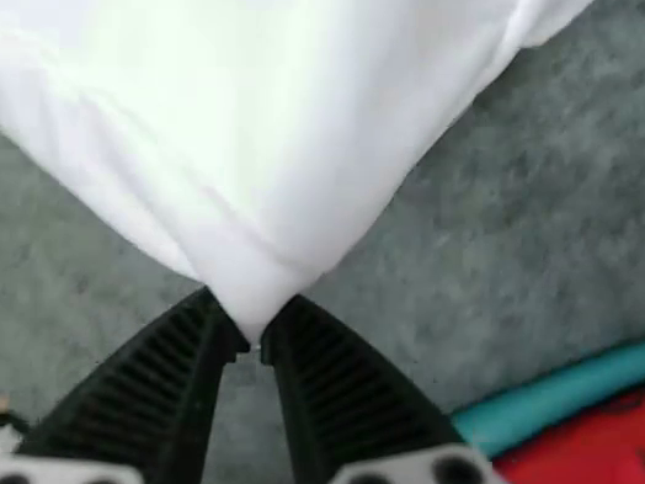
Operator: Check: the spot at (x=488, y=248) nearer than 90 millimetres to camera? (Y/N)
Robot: N
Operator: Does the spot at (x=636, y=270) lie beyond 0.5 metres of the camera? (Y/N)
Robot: N
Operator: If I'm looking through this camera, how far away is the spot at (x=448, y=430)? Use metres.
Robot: 0.089 metres
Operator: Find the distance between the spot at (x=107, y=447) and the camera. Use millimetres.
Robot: 83 millimetres
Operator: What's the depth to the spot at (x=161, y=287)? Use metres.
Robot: 0.214 metres
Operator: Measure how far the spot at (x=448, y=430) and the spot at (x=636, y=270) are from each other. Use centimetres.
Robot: 15.1 centimetres
